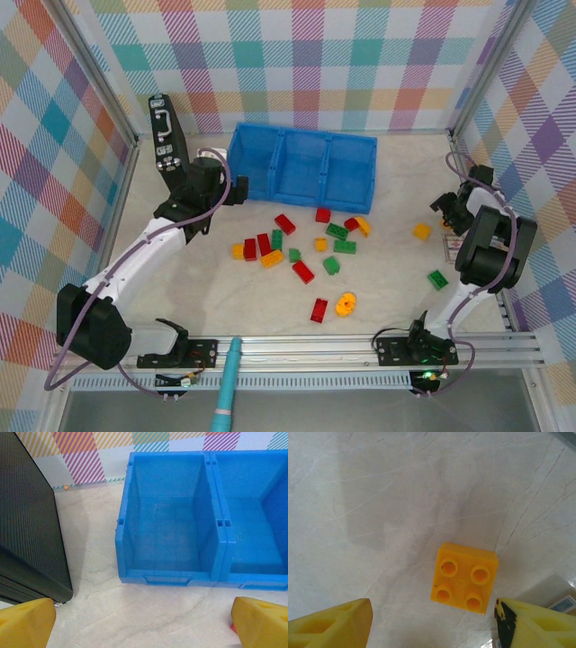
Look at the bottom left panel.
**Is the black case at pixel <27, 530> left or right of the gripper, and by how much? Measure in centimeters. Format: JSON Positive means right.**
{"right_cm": -14.7}

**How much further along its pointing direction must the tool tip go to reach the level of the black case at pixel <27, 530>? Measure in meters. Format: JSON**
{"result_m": 0.140}

